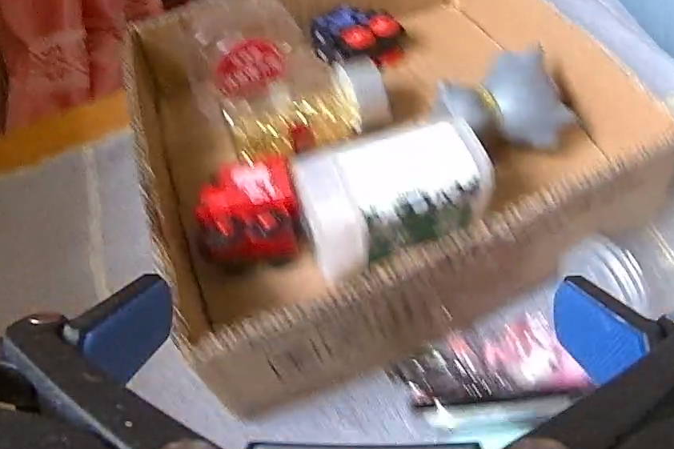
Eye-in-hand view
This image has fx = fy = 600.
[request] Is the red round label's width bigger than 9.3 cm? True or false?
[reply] false
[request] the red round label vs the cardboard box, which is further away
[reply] the red round label
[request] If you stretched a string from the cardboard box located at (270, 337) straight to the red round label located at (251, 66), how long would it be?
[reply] 18.6 cm
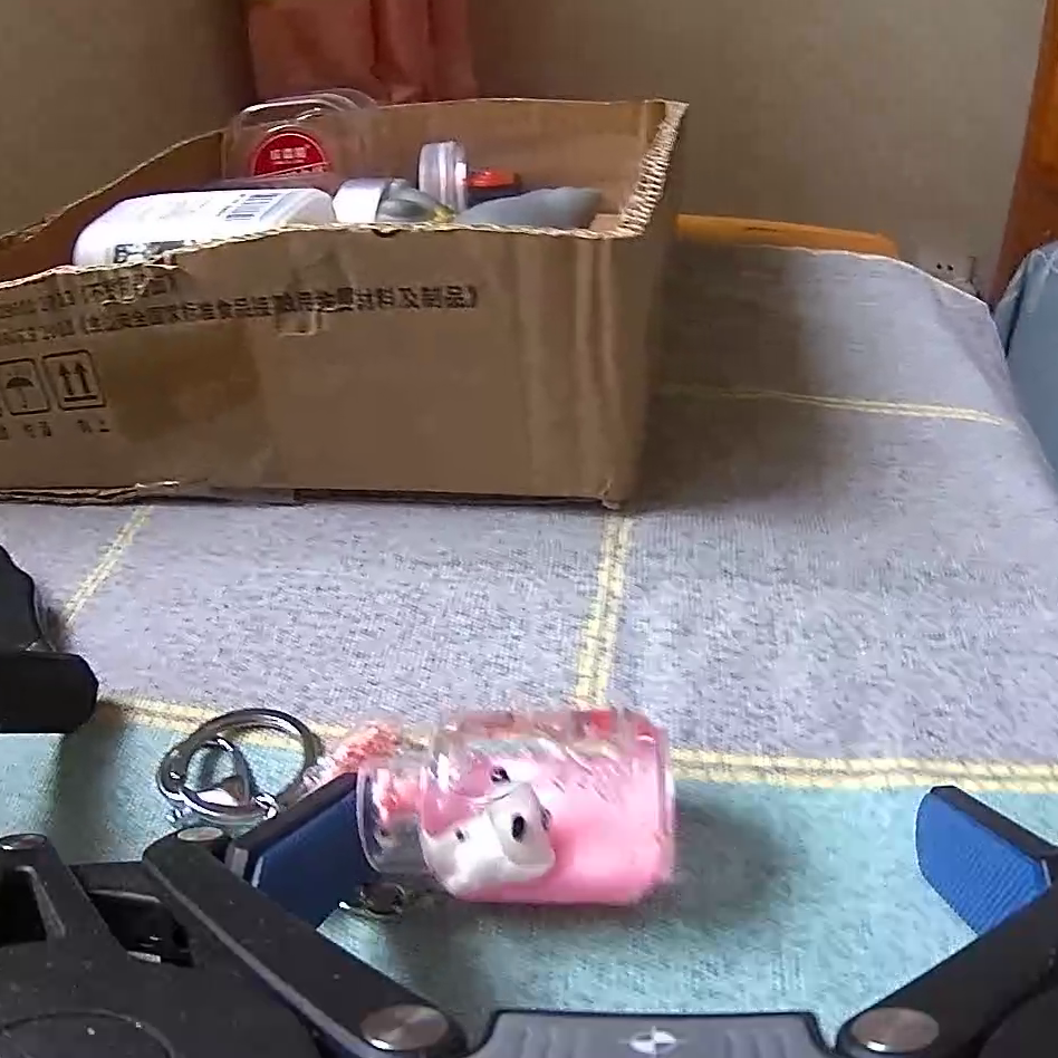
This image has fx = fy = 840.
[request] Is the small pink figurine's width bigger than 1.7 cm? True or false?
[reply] true
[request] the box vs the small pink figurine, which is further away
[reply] the box
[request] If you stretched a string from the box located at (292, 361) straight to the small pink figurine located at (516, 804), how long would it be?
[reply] 13.5 cm
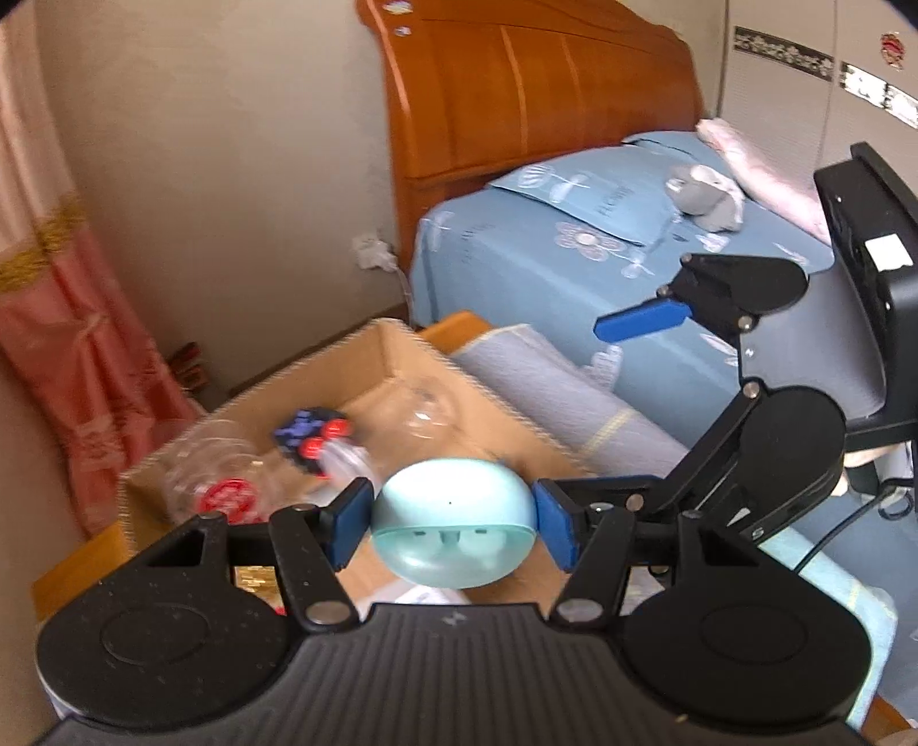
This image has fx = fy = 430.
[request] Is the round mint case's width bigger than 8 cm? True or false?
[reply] false
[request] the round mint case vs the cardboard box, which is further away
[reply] the cardboard box
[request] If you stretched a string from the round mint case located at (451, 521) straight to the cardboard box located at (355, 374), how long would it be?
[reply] 23.9 cm
